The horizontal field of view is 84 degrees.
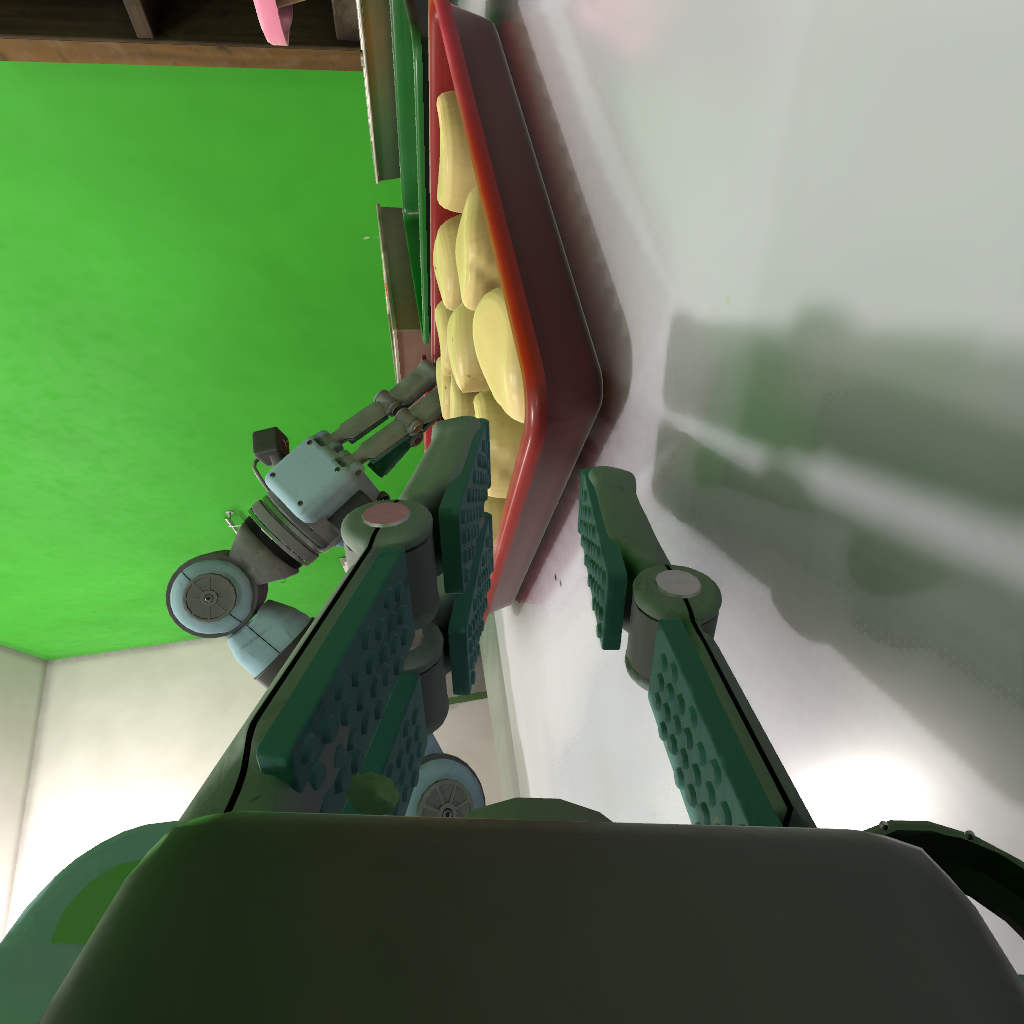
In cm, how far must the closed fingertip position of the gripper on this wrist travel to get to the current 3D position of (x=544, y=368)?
6.5

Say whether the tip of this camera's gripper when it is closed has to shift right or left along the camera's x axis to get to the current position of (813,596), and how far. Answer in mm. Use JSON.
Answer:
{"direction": "right", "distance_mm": 48}

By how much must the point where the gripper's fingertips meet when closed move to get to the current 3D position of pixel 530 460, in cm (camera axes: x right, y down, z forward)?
(0.1, -2.1, 4.9)

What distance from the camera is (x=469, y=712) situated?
2977 mm

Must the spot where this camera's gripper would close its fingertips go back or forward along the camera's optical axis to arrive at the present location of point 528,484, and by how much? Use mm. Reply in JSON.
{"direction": "forward", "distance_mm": 64}

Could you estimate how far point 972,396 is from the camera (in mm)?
69

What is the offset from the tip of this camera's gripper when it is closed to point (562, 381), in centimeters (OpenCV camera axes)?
(1.0, -4.5, 4.3)

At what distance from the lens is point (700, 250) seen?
0.402 ft

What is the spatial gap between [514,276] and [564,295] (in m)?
0.024

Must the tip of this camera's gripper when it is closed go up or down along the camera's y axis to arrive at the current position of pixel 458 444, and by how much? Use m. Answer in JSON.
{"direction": "up", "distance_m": 0.019}

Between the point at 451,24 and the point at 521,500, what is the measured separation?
19.9 cm

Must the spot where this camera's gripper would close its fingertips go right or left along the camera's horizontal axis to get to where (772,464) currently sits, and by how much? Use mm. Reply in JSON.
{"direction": "right", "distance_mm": 44}

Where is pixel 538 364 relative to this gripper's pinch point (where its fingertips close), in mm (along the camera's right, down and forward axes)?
(2, -47, 31)

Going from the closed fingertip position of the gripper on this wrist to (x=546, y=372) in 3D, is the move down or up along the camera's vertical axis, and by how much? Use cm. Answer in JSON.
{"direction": "up", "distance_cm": 4.8}

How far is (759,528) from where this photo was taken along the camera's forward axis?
113mm

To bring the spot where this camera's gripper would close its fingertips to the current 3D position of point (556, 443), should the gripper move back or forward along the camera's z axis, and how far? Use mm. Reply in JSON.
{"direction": "forward", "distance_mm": 63}

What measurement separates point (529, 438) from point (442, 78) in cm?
23.7

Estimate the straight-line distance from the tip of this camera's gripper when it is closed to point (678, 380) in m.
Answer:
0.051

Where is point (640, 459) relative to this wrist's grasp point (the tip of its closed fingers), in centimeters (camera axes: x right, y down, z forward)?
(3.2, -2.0, 3.3)

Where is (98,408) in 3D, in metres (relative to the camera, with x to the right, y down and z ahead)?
(-0.969, -0.243, 1.328)
